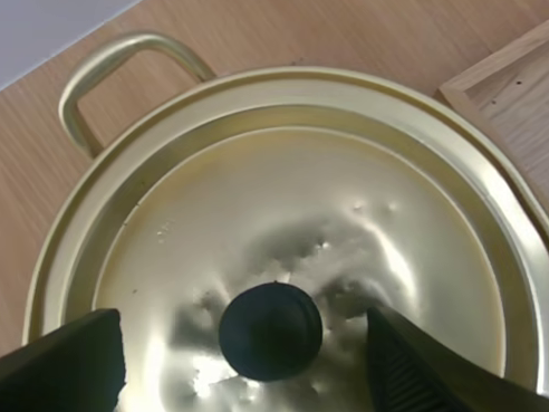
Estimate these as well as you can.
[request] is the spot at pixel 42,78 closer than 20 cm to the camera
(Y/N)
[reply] N
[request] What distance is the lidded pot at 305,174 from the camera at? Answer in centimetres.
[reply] 14.6
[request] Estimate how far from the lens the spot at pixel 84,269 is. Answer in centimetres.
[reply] 14.9
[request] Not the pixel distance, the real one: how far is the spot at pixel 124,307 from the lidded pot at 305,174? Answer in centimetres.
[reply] 7.5
